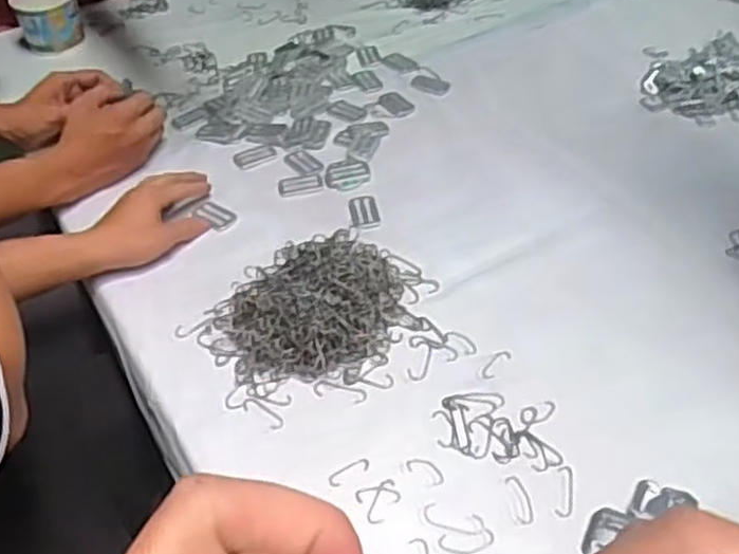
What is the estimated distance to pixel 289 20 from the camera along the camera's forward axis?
1.18m

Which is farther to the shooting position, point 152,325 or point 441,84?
point 441,84

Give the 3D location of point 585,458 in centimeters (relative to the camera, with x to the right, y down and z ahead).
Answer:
(16.3, 13.8, 60.6)

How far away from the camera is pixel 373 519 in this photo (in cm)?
57.4

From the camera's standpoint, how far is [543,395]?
0.65 metres

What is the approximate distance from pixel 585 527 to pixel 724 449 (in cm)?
12.9

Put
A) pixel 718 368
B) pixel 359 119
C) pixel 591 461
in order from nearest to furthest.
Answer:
1. pixel 591 461
2. pixel 718 368
3. pixel 359 119

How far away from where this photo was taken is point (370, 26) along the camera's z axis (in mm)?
1143

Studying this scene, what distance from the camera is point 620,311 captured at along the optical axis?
716mm

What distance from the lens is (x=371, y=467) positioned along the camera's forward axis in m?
0.60

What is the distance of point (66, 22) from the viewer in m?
1.13

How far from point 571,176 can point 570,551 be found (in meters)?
0.42

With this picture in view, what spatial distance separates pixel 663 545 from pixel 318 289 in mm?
543

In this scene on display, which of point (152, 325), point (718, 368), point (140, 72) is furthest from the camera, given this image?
point (140, 72)

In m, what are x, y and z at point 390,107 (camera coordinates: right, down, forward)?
(0.026, -0.208, 0.976)

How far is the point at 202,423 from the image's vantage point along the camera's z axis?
645 mm

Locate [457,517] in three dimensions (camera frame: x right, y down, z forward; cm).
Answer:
(6.3, 17.4, 57.5)

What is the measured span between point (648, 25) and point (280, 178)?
1.855 feet

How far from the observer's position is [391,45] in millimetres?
1098

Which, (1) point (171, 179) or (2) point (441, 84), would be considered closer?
(1) point (171, 179)

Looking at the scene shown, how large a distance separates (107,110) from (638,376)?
62.0cm

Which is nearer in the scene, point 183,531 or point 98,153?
point 183,531

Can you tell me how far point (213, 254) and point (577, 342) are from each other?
1.191 ft
